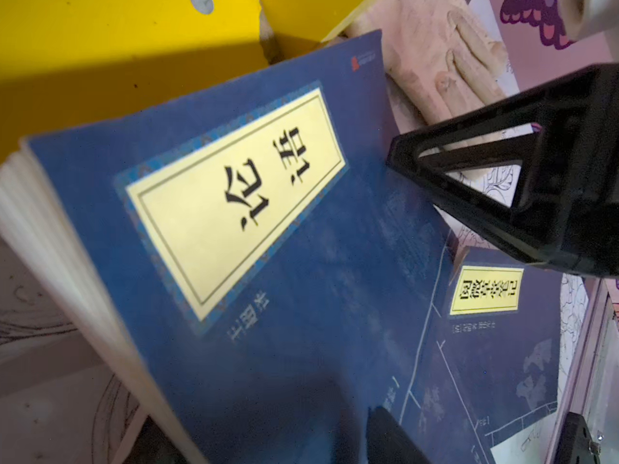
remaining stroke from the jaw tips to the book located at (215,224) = 1 cm
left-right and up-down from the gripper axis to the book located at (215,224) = left 1 cm, then up 6 cm
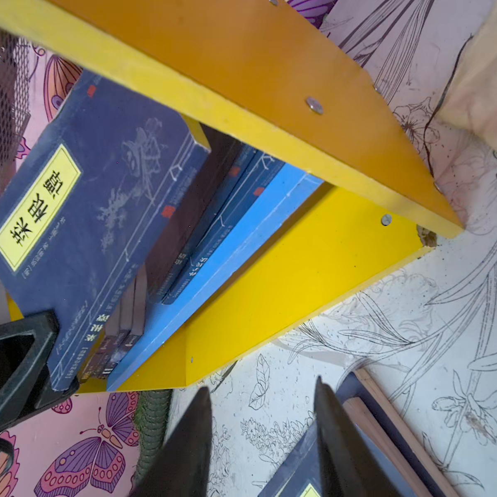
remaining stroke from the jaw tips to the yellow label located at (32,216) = 12 cm
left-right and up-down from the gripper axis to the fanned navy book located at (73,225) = left 12 cm, then up 2 cm
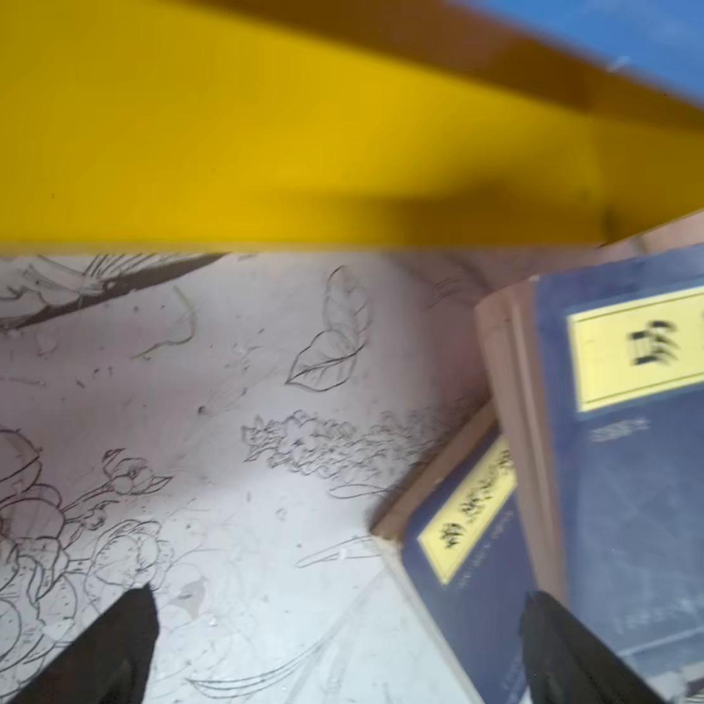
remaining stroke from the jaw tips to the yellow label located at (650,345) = 7 cm
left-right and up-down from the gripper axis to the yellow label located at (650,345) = right 11 cm, then up 3 cm
